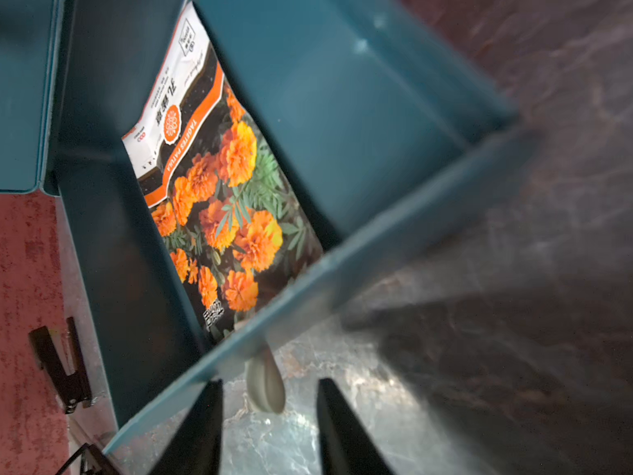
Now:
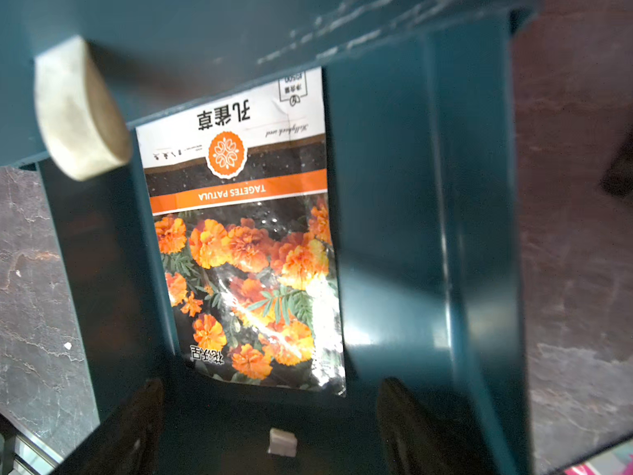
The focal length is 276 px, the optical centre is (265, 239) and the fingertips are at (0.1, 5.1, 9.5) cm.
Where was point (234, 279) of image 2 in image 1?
[202, 213]
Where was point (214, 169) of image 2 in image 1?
[169, 140]
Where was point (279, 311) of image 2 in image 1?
[239, 215]
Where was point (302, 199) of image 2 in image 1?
[220, 103]
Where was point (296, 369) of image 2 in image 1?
[276, 267]
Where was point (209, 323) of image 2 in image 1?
[204, 275]
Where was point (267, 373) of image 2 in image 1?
[256, 293]
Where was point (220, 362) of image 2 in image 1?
[221, 311]
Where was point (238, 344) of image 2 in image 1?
[225, 277]
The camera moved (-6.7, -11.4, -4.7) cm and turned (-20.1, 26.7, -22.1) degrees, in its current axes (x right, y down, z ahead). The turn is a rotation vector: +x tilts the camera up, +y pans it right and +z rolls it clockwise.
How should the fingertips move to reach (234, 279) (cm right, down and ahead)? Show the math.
Same point in image 1: (202, 213)
Lens distortion: small
With the camera's turn undone = (202, 213) rotated by (20.1, -26.7, 22.1) degrees = (64, 21)
Shift in y = 21 - 279 = -258 px
Pixels from centre = 21 - 239 = -218 px
Depth = (focal length * move down - pixels from centre * move ahead) / shift = (276 * (-11.4) - (-218) * (-4.7)) / (-258) = (-3146.4 - 1024.6) / (-258) = -4171 / (-258) = 16.2 cm
Right of the camera = (x - centre x) * depth / focal length = (234 - 265) * 16.2 / 276 = -1.8 cm
Down from the camera = (y - centre y) * depth / focal length = (279 - 239) * 16.2 / 276 = 2.3 cm
From the fingertips = (right, down, depth) - fingertips = (-1.8, 2.3, 16.2) - (0.1, 5.1, 9.5) = (-1.9, -2.8, 6.7) cm
If I closed now, would that point be between the fingertips? no
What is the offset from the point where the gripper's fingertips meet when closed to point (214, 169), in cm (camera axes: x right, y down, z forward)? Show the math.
Same point in image 1: (169, 140)
Lens distortion: small
With the camera's turn undone = (169, 140) rotated by (20.1, -26.7, 22.1) degrees = (29, -150)
Shift in y = -150 - 169 = -319 px
Pixels from centre = -150 - 239 = -389 px
Depth = (focal length * move down - pixels from centre * move ahead) / shift = (276 * (-11.4) - (-389) * (-4.7)) / (-319) = (-3146.4 - 1828.3) / (-319) = -4974.7 / (-319) = 15.6 cm
Right of the camera ~ -2.9 cm
Down from the camera ~ -3.7 cm
From the fingertips = (right, down, depth) - fingertips = (-2.9, -3.7, 15.6) - (0.1, 5.1, 9.5) = (-3.0, -8.8, 6.1) cm
If I closed now, would that point be between the fingertips? no
